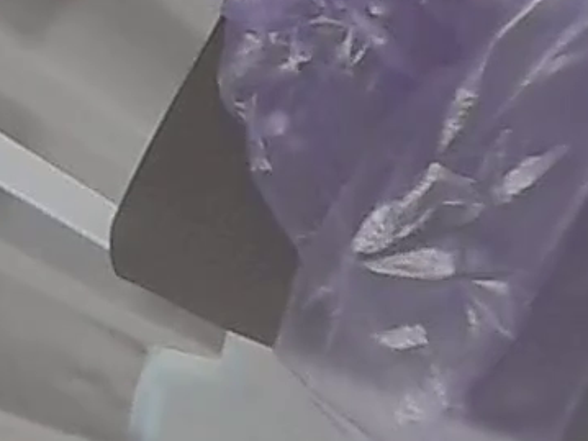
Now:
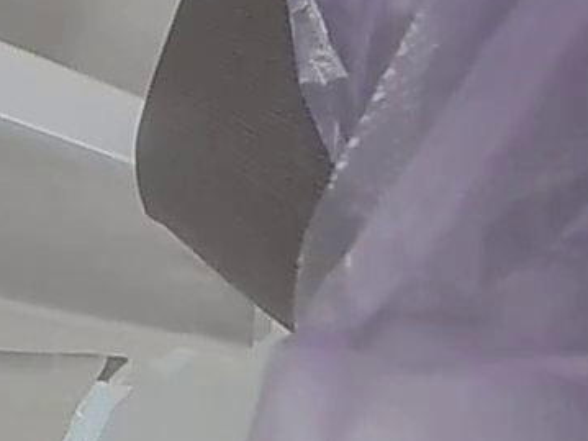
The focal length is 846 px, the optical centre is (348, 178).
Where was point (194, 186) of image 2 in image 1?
[155, 253]
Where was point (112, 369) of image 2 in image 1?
out of view
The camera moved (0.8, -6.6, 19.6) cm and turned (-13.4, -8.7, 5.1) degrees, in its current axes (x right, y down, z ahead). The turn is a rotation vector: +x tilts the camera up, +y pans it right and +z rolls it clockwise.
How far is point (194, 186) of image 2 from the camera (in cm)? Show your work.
Match in image 1: (155, 253)
Lens distortion: small
With the camera's turn undone = (155, 253) rotated by (13.4, 8.7, -5.1) degrees = (285, 65)
Disparity in y = 65 − 186 = -121 px
Pixels from centre = 65 − 178 = -113 px
Depth = (focal length × move down − pixels from centre × move ahead) ÷ disparity = (846 × (-6.6) − (-113) × 19.6) ÷ (-121) = (-5583.6 − (-2214.8)) ÷ (-121) = -3368.8 ÷ (-121) = 27.8 cm
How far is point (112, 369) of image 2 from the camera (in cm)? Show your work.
Match in image 1: out of view, so can't triangulate
Depth by eye ≈ 114.4 cm
